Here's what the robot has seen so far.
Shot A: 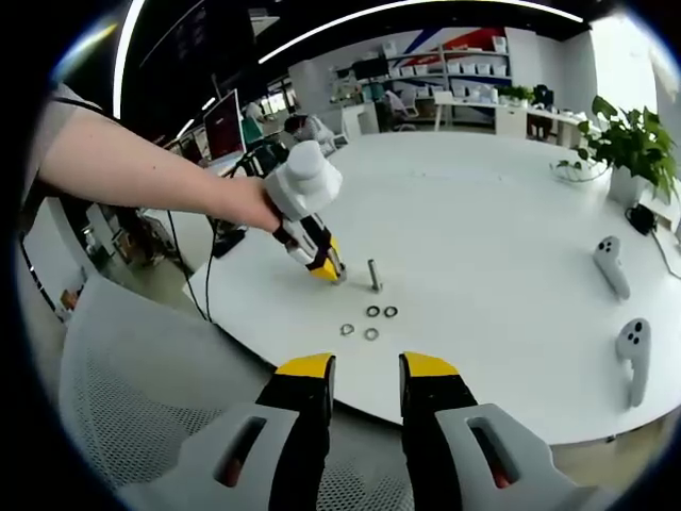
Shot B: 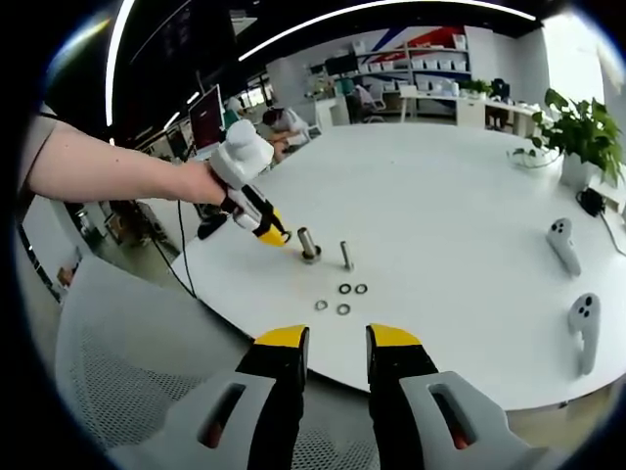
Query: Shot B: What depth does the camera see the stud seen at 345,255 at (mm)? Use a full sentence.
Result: Along the camera's viewing axis, the stud seen at 345,255 is 321mm out.
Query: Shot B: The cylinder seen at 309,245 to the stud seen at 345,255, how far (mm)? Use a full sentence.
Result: The segment joining the cylinder seen at 309,245 and the stud seen at 345,255 has a length of 69mm.
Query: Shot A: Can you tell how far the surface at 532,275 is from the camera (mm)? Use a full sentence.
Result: The range from the camera to the surface at 532,275 is 281mm.
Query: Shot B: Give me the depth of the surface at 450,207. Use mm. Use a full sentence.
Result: Along the camera's viewing axis, the surface at 450,207 is 396mm out.
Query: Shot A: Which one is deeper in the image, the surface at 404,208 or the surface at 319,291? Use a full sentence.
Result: Between the surface at 319,291 and the surface at 404,208, the one lying at greater depth is the surface at 404,208.
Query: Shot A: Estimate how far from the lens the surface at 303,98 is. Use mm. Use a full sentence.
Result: The camera is separated from the surface at 303,98 by 4327mm.
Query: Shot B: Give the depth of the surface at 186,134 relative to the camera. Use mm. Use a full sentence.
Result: Measured from the camera, the surface at 186,134 is 3674mm away.
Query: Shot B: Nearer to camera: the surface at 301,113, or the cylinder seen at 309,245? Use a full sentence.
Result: Between the surface at 301,113 and the cylinder seen at 309,245, the one that comes first in depth is the cylinder seen at 309,245.
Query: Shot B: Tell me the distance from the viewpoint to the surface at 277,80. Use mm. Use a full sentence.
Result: The scene depth at the surface at 277,80 is 4208mm.
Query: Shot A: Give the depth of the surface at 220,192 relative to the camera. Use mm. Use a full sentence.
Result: The surface at 220,192 appears at a camera distance of 218mm.
